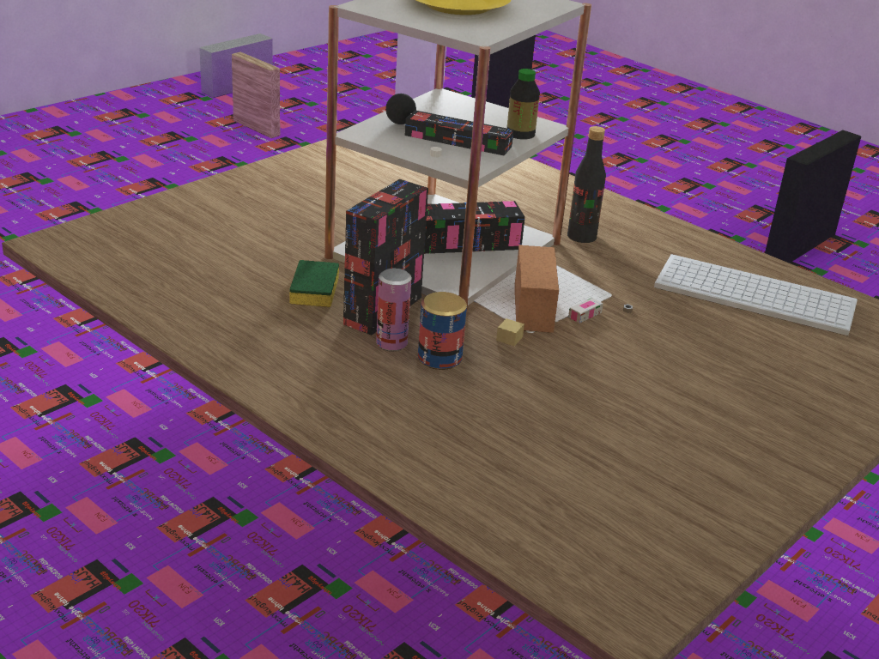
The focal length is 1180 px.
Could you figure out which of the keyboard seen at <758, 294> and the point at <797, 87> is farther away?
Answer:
point at <797, 87>
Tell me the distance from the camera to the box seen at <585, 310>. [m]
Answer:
2.09
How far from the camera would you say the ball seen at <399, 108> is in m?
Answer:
2.14
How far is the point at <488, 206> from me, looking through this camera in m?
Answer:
2.28
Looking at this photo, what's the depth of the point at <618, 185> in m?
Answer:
4.58
